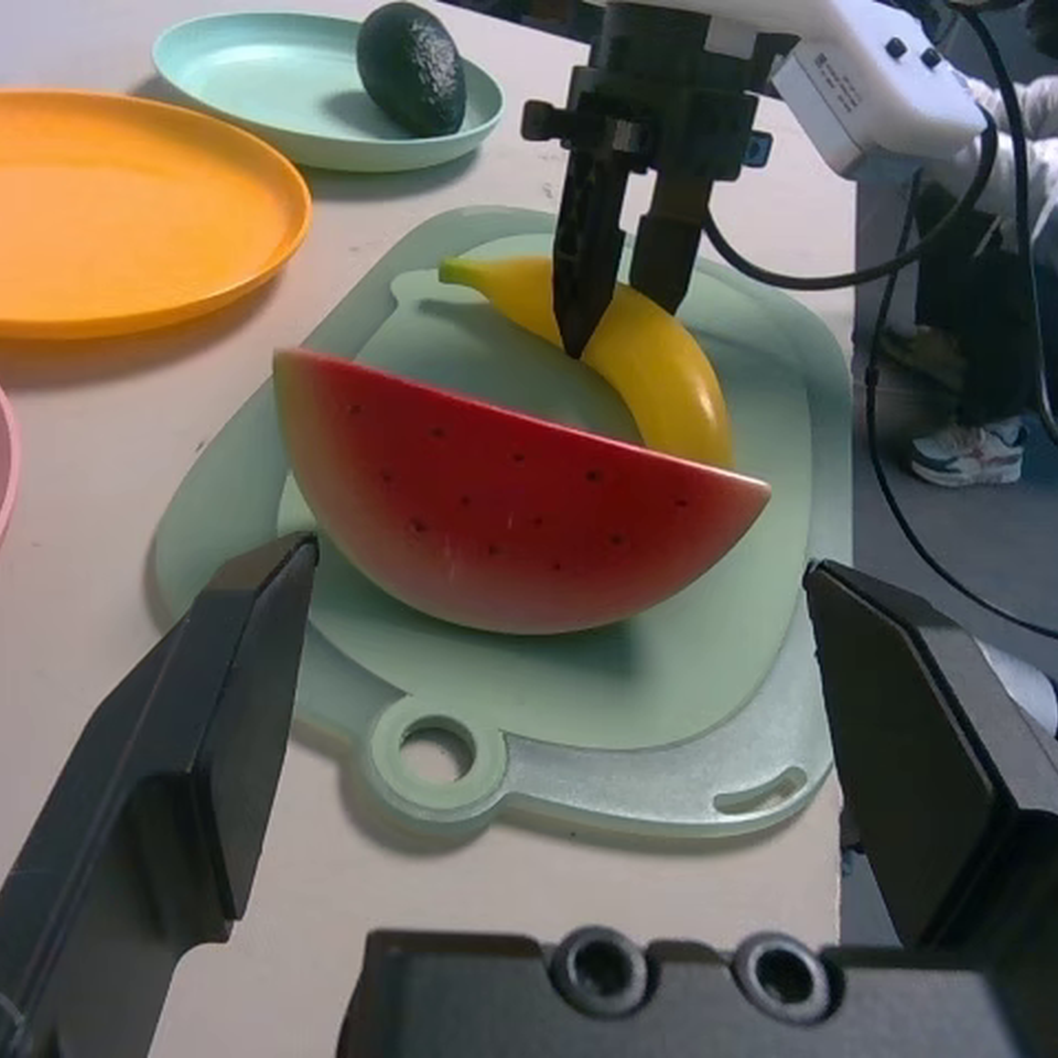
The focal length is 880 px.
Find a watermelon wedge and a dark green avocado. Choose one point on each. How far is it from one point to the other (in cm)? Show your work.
Watermelon wedge: pixel (501, 519), depth ≈ 21.8 cm
Dark green avocado: pixel (408, 56), depth ≈ 48.0 cm
Difference in the image plane ≈ 26.4 cm
Depth difference = 48.0 - 21.8 = 26.2 cm
Total distance = √(difference in the image plane² + depth difference²) = √(26.4² + 26.2²) = 37.2 cm
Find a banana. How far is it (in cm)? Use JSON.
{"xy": [649, 358], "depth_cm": 32.4}
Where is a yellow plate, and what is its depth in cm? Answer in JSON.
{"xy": [20, 214], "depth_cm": 36.3}
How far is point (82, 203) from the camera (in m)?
0.379
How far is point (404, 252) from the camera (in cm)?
39.9
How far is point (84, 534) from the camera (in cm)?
24.7
